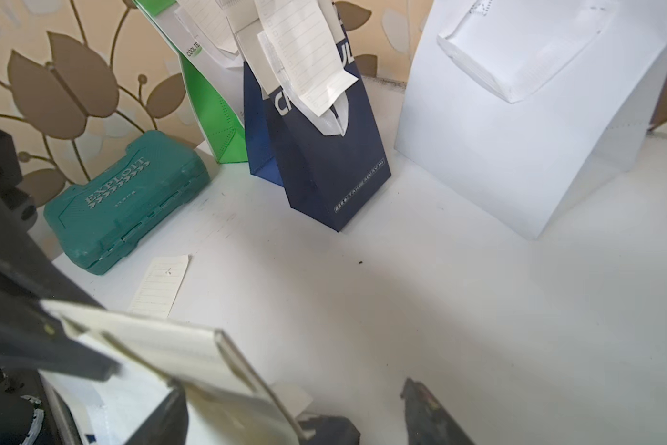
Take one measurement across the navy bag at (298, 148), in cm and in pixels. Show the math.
Real size ≈ 20.6 cm
Edges: (246, 141), (386, 160)
Size in the image = √((386 - 246)² + (160 - 141)²) = 141 px
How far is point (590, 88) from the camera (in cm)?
28.1
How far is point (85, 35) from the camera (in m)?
0.523
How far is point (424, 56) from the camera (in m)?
0.415
